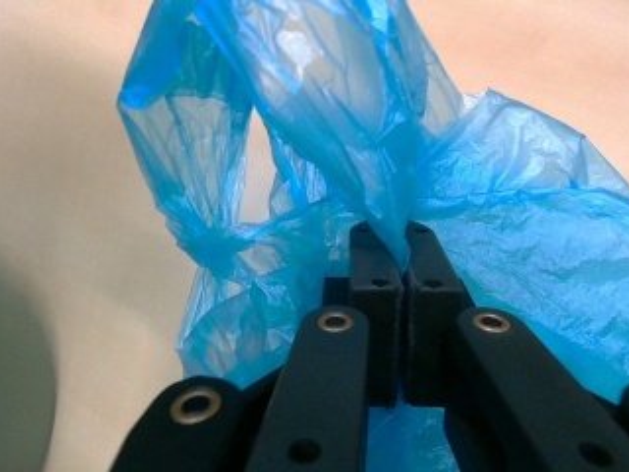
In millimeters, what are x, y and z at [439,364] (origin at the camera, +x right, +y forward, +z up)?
(24, 79, -24)

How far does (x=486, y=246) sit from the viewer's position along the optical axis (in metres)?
0.150

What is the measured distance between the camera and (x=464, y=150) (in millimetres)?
172

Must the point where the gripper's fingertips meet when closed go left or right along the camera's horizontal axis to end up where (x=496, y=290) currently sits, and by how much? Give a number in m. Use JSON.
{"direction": "right", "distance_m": 0.043}

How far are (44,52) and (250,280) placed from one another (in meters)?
0.198

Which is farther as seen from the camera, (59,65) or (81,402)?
(59,65)

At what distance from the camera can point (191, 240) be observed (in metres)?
0.161

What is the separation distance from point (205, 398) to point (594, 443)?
0.050 m

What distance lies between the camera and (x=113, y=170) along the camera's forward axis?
19.3 centimetres

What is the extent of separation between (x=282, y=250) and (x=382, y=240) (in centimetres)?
5.2

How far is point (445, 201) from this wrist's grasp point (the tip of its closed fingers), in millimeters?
67

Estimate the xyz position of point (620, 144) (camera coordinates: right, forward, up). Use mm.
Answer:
(127, 168, 38)

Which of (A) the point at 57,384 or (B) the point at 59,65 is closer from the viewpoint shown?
(A) the point at 57,384

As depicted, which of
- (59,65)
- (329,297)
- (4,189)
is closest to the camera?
(329,297)

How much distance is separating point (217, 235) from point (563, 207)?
0.129 meters

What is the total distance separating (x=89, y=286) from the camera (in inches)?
6.49

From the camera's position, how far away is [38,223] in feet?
0.601

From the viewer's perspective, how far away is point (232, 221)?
6.50 inches

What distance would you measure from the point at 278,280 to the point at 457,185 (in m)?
0.081

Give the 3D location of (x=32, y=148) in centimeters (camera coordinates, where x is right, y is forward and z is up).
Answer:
(-13.0, 20.6, 4.1)

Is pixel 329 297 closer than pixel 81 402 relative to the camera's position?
Yes

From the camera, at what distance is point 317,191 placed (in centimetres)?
15.4

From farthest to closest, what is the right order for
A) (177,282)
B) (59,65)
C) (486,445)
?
(59,65)
(177,282)
(486,445)

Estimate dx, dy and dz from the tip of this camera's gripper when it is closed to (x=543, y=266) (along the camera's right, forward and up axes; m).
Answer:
(0.061, 0.028, -0.002)

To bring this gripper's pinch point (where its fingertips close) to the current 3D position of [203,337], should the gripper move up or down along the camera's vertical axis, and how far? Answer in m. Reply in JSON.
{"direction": "down", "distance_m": 0.024}

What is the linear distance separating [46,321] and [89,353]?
0.023 meters

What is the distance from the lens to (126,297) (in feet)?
0.526
